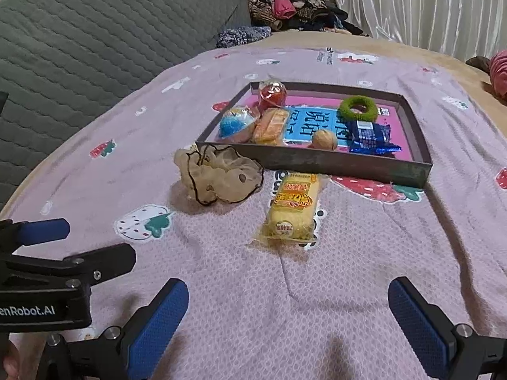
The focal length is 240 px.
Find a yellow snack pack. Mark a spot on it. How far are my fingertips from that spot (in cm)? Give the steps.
Where the fingertips would meet: at (292, 276), depth: about 12.9 cm
Yellow snack pack: at (292, 210), depth: about 20.6 cm
Ahead = object depth - fingertip depth = 20.6 - 12.9 = 7.7 cm
Right of the fingertips: about 0.1 cm
Down from the fingertips: about -3.6 cm
Total distance = sqrt(ahead^2 + right^2 + down^2) = sqrt(7.7^2 + 0.1^2 + (-3.6)^2) = 8.5 cm
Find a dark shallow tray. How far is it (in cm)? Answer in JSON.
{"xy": [331, 165], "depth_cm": 28.0}
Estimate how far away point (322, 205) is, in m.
0.247
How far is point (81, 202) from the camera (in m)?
0.255
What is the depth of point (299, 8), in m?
1.357
